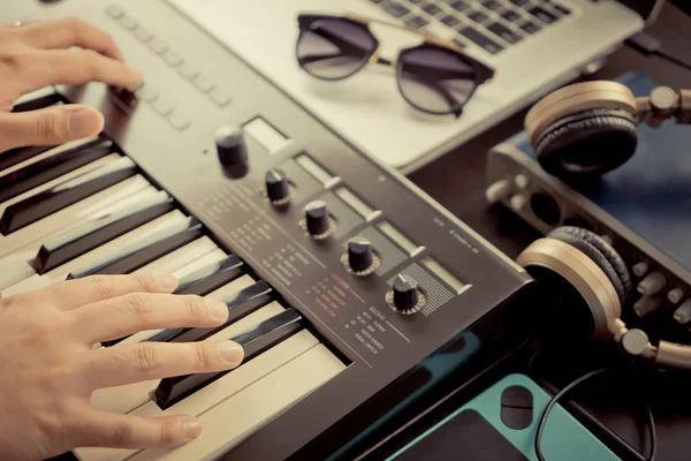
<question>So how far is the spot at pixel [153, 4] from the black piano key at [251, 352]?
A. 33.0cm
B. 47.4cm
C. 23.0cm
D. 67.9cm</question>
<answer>A</answer>
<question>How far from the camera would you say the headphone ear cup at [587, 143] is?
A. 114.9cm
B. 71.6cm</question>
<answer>B</answer>
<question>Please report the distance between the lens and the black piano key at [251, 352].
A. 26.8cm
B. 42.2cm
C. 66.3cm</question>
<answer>C</answer>
